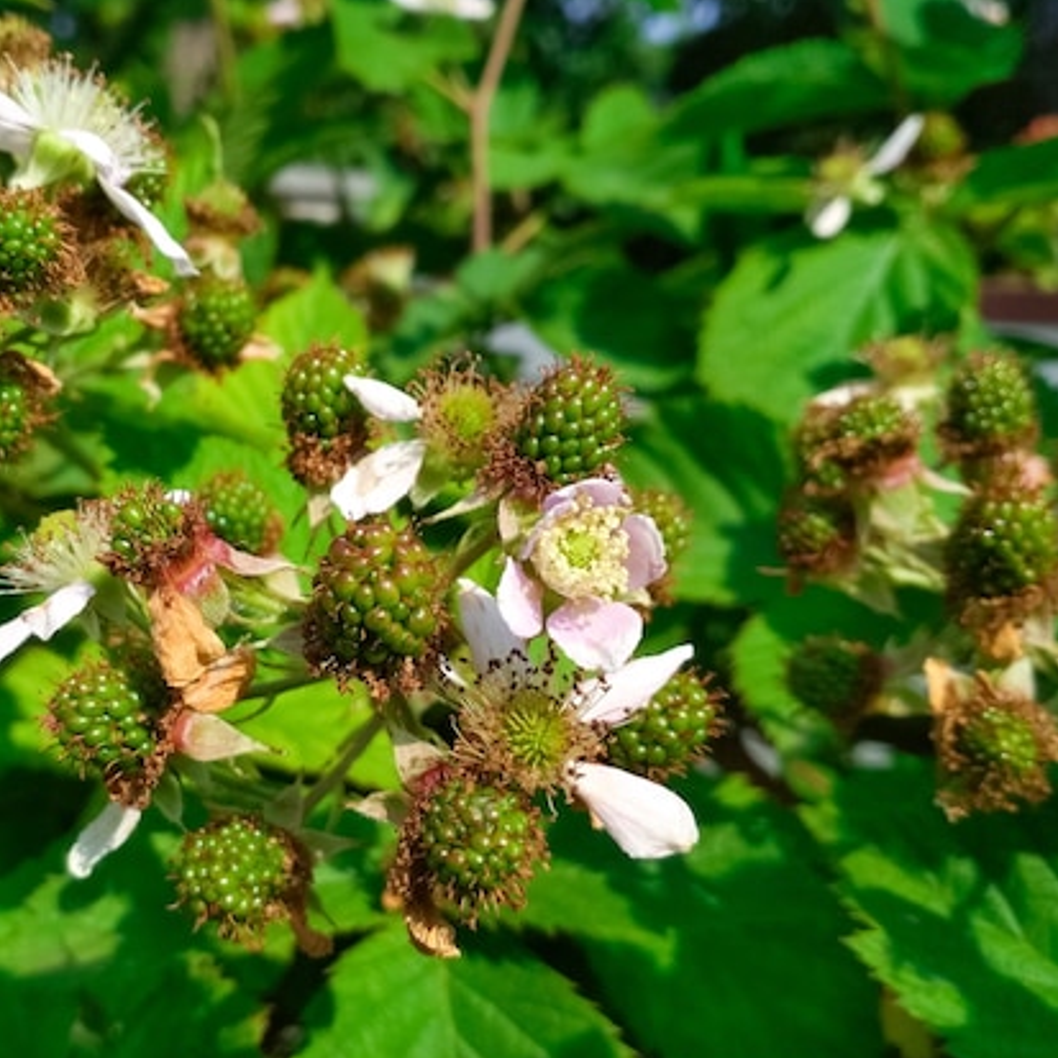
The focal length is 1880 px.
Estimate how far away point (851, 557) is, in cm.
13.7
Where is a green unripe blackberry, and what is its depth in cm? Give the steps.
Position in the image: (377, 608)
Edges: (372, 692), (380, 518)
Apparent span = sqrt((380 - 372)^2 + (692 - 518)^2) = 174 px
Physical span: about 1.0 cm
Distance = focal length * physical span / apparent span = 1880 * 1.0 / 174 = 10.8 cm
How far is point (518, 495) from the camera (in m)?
0.113
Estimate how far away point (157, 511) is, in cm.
11.4
